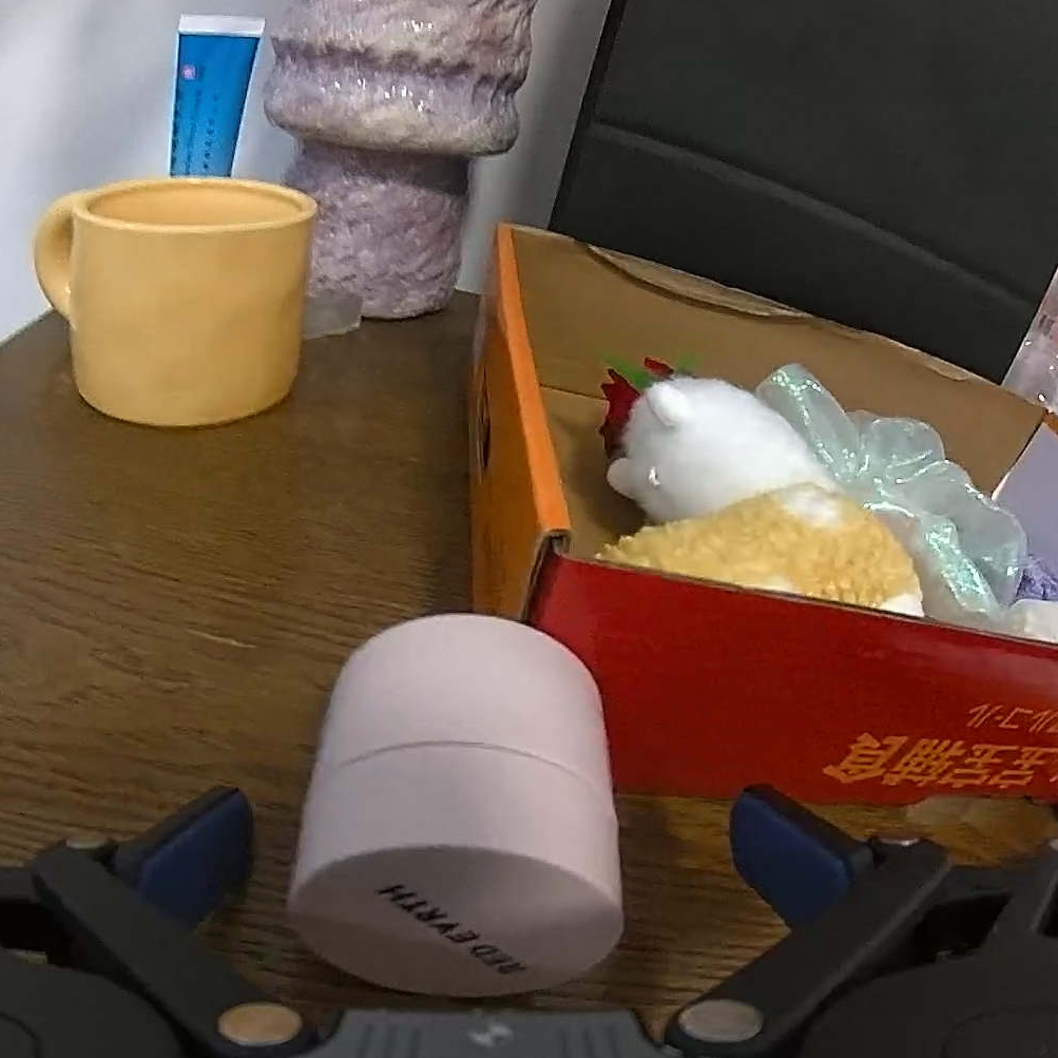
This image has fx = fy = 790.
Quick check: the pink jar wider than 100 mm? no
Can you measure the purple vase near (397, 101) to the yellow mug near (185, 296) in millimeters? 148
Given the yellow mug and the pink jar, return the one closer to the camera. pink jar
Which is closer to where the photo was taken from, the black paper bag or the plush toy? plush toy
